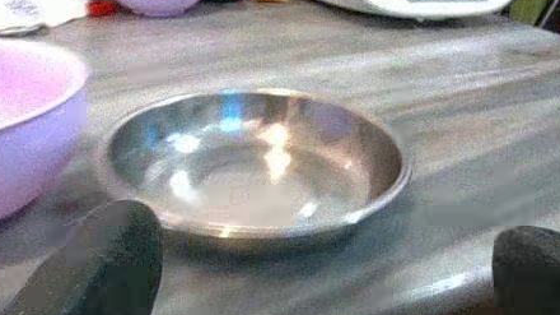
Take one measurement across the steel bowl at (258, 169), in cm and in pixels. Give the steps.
Physical size ≈ 15.2 cm
Edges: (98, 175), (409, 165)
Size in pixels = √((409 − 98)² + (175 − 165)²) = 311 px
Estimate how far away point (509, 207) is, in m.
0.300
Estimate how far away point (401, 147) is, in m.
0.277
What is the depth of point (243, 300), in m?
0.226
